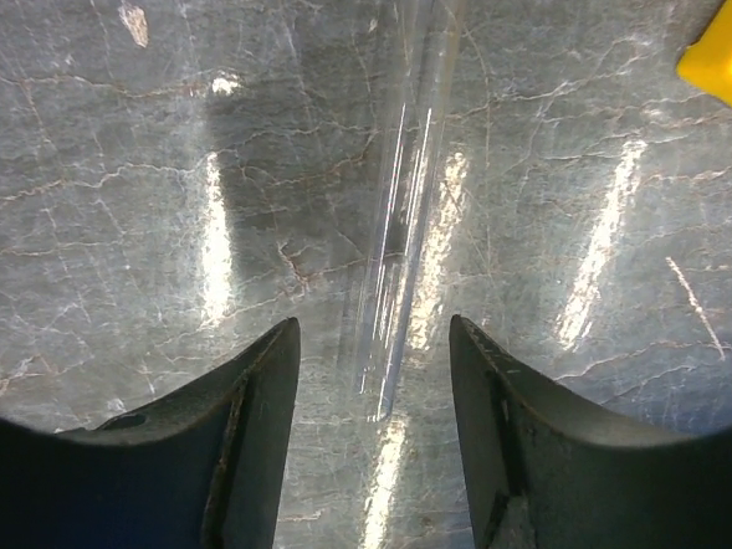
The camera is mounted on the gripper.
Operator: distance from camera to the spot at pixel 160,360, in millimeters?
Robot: 177 millimeters or so.
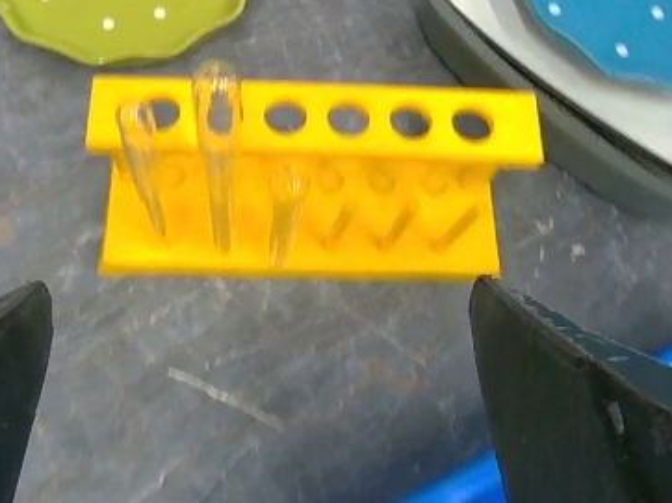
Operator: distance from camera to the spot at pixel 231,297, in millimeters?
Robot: 421 millimeters or so.
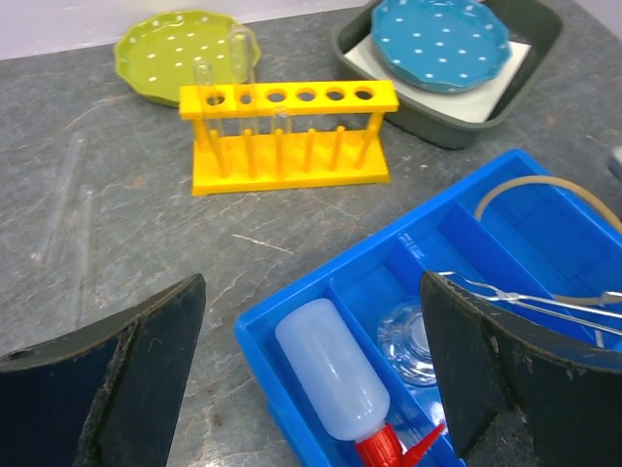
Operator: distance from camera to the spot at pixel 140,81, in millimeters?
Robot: 508 millimeters or so.
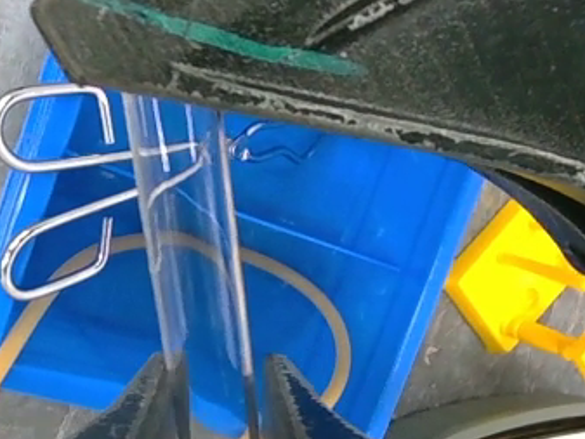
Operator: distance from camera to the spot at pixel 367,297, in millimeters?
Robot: 358 millimeters or so.
